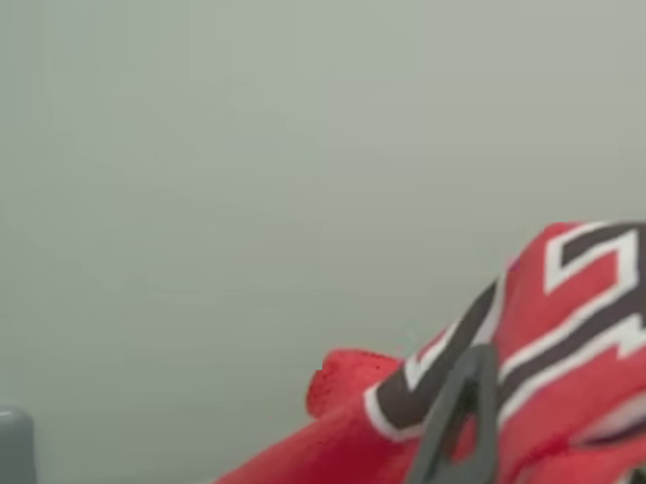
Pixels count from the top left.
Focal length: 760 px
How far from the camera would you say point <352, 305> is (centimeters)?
around 71.1 cm
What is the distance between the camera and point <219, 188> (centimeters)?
around 60.2 cm
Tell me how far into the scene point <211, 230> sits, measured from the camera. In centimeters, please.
around 61.6 cm
